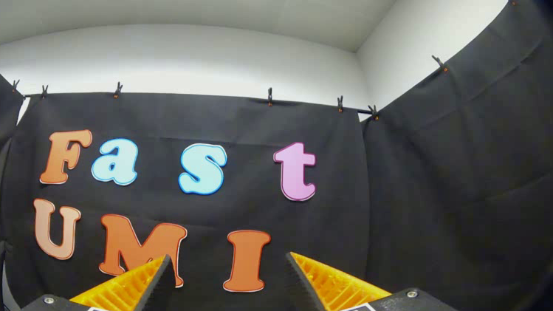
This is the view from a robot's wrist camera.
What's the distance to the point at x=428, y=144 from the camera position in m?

0.79 metres

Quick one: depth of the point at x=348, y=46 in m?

2.01 metres

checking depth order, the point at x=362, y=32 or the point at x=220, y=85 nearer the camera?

the point at x=220, y=85

